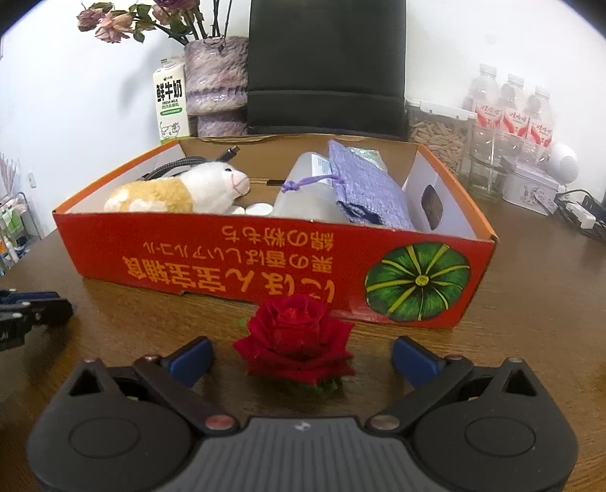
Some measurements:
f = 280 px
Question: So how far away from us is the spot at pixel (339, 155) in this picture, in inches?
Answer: 8.8 in

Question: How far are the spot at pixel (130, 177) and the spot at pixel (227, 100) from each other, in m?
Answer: 0.253 m

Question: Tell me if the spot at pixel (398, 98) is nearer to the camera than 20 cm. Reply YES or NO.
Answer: NO

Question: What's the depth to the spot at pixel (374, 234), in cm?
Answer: 13.2 cm

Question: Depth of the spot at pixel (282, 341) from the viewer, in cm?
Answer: 12.5 cm

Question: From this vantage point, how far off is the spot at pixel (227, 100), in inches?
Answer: 16.2 in

